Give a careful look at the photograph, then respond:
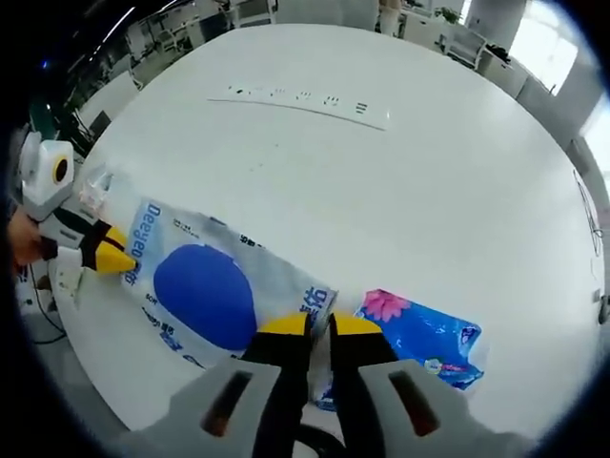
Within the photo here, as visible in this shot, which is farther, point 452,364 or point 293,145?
point 293,145

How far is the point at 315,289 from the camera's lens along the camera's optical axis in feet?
0.457

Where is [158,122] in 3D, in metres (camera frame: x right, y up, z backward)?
(-0.295, 0.187, -0.255)

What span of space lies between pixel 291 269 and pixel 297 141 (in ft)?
0.469

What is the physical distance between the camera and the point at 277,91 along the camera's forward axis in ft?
0.851

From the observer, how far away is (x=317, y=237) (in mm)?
172

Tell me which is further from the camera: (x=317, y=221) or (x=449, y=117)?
(x=449, y=117)

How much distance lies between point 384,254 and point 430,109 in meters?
0.261

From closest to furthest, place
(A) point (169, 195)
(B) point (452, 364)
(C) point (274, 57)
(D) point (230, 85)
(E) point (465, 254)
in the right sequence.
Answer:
(B) point (452, 364), (E) point (465, 254), (A) point (169, 195), (D) point (230, 85), (C) point (274, 57)

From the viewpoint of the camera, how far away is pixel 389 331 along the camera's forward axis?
0.128m

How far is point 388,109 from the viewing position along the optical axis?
242 mm

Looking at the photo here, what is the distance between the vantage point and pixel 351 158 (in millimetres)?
204

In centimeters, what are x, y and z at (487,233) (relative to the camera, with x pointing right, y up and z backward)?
(20.0, -1.3, -17.1)

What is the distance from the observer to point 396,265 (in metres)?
0.161

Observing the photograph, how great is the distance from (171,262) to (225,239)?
0.211 ft

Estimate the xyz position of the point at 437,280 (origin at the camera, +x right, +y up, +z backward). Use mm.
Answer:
(111, -53, -155)

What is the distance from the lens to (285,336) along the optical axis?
0.077 metres

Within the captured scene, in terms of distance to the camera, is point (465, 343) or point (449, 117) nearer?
point (465, 343)

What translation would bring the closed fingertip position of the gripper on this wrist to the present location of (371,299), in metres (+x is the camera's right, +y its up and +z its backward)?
(0.030, -0.001, -0.010)

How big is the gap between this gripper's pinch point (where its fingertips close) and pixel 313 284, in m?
0.021

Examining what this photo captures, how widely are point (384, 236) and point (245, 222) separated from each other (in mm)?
126

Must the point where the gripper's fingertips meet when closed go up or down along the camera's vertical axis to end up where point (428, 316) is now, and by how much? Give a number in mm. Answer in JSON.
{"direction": "down", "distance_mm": 20}

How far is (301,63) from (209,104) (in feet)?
0.640

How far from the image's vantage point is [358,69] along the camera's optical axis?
29.5 centimetres

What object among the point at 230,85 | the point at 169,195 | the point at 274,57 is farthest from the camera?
the point at 274,57

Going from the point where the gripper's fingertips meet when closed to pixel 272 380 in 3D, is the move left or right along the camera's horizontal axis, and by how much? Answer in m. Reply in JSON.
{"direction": "left", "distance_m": 0.025}

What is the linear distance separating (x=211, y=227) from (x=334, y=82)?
0.283m
